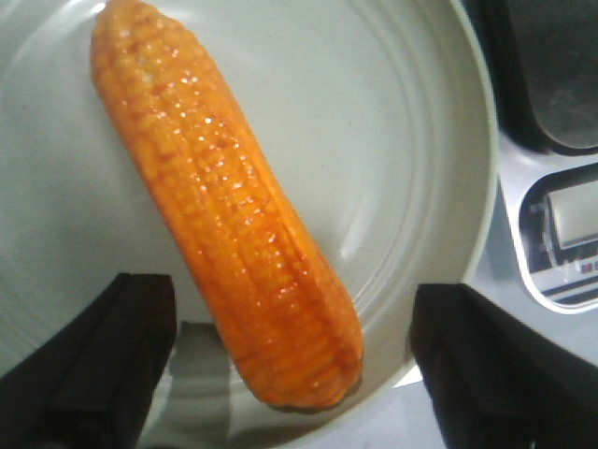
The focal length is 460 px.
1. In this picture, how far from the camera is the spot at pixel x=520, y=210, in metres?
Maybe 0.165 m.
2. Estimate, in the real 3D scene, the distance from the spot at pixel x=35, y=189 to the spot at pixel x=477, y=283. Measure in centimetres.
They're about 16.7 cm apart.
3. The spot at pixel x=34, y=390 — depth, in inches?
2.8 in.
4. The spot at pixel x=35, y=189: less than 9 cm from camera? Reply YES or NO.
NO
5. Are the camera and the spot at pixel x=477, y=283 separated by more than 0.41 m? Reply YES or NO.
NO
